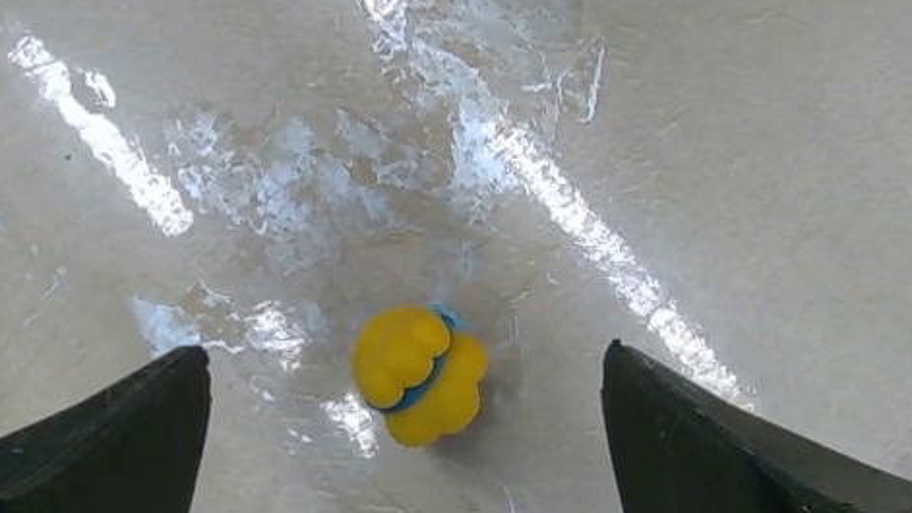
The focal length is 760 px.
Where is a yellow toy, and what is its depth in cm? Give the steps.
Location: (419, 368)
Opposite edges: (381, 314), (463, 427)
Size in the image = √((463 − 381)² + (427 − 314)²) = 140 px
Real size ≈ 3.2 cm
Depth = focal length × real size ÷ size in the image = 760 × 3.2 ÷ 140 = 17.4 cm
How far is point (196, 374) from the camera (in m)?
0.136
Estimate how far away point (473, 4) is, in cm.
20.9
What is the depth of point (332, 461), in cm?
22.2
